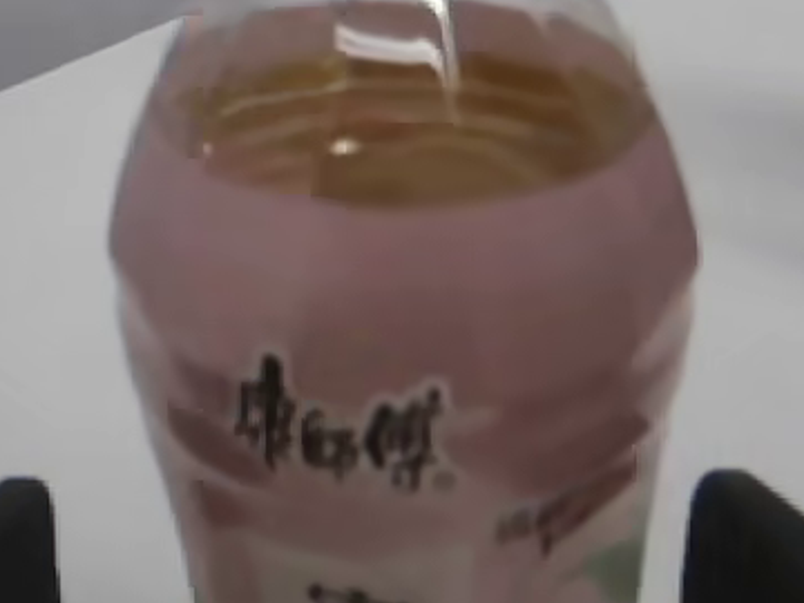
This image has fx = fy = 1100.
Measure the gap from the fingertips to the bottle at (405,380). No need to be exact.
The bottle at (405,380) sits 0.03 m from the gripper's fingertips.
